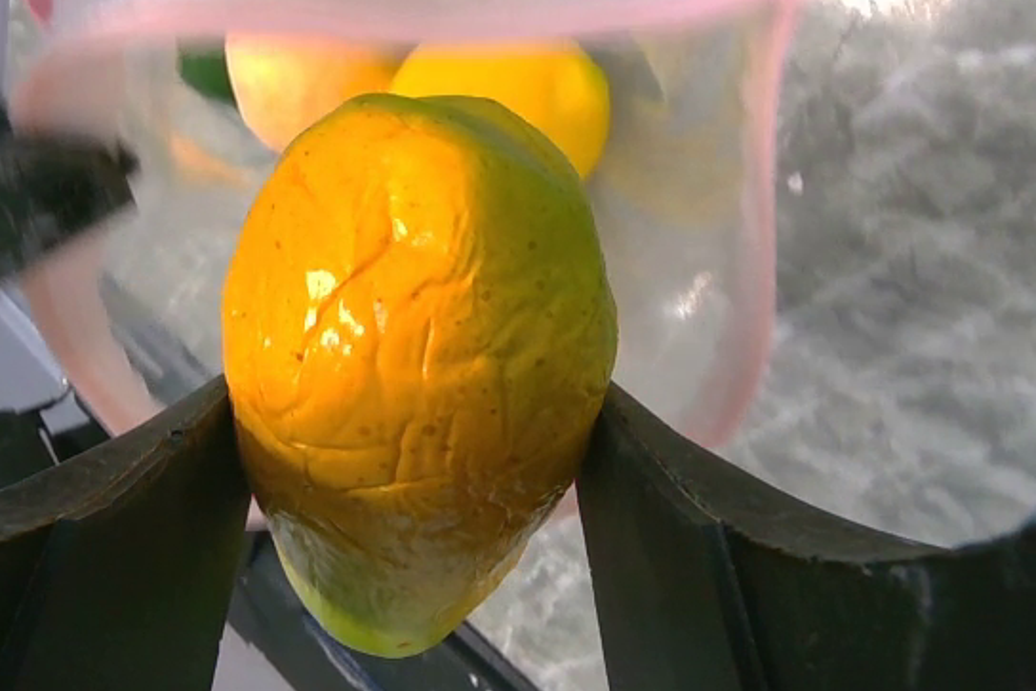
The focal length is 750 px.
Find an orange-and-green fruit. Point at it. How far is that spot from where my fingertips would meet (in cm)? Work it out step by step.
Where the fingertips would meet: at (414, 383), depth ~ 14.9 cm
Orange-and-green fruit: at (418, 355), depth ~ 9.4 cm
Ahead = object depth - fingertip depth = 9.4 - 14.9 = -5.5 cm
Right of the fingertips ~ 0.2 cm
Down from the fingertips ~ -1.0 cm
Distance = sqrt(ahead**2 + right**2 + down**2) = sqrt((-5.5)**2 + 0.2**2 + (-1.0)**2) = 5.6 cm
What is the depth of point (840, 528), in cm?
7.2
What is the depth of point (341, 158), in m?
0.098
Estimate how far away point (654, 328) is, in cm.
28.2
